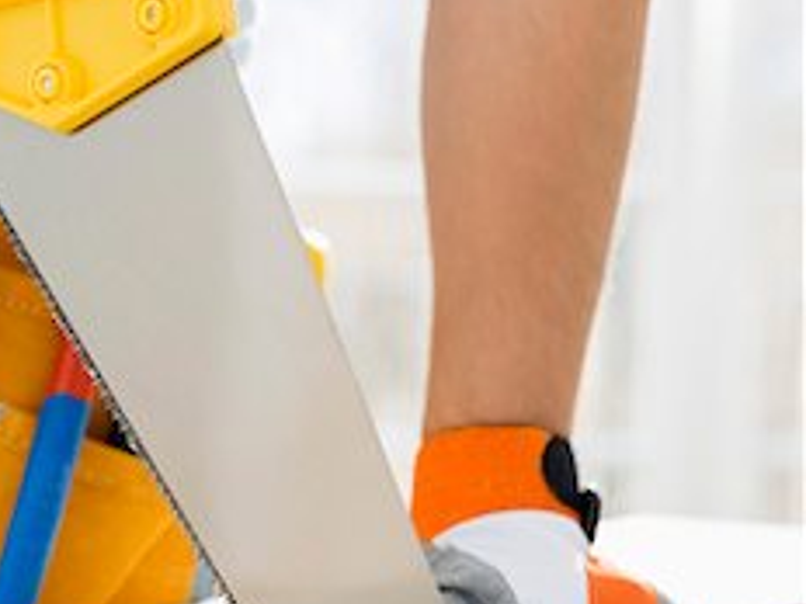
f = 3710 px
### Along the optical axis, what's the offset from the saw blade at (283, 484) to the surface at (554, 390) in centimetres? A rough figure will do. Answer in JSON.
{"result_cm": 24}

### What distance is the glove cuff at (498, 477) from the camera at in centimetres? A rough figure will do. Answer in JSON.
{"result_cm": 164}

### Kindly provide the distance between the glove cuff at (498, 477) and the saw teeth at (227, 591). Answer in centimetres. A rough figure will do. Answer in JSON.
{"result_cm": 23}

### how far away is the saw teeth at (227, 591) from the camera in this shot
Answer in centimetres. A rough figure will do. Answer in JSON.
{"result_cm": 146}

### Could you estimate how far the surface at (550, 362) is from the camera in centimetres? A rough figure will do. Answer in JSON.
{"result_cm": 169}

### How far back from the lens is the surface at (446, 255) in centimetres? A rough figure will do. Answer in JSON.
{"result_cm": 172}

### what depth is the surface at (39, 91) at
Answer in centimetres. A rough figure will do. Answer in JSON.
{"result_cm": 143}

